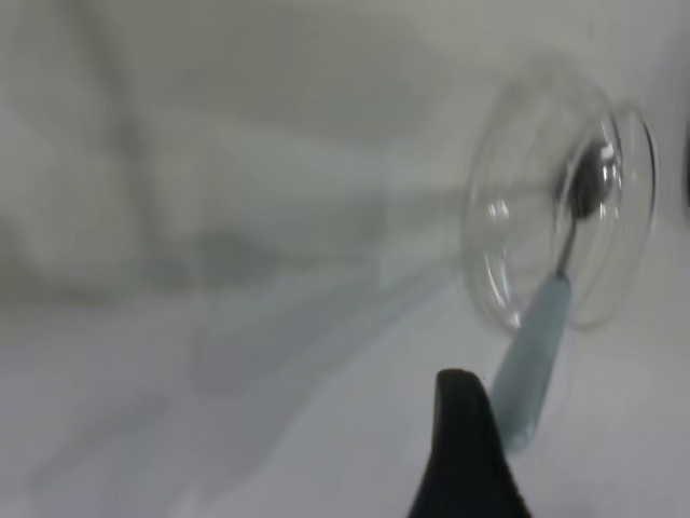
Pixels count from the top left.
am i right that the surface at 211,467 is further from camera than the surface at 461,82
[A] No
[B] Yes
[A] No

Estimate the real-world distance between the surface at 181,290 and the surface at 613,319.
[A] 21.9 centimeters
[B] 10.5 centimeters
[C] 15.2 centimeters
[A] 21.9 centimeters

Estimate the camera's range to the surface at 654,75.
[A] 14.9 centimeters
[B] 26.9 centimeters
[B] 26.9 centimeters

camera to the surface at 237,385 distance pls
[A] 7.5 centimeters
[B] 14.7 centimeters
[B] 14.7 centimeters

